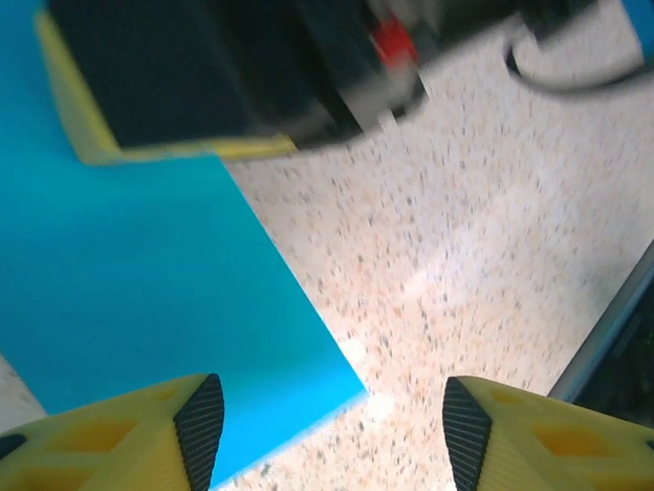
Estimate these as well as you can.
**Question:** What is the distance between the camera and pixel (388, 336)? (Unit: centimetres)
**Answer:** 20.7 centimetres from the camera.

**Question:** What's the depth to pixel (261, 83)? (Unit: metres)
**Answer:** I'd say 0.086 metres.

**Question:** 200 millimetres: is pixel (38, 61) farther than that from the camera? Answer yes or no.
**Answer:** No

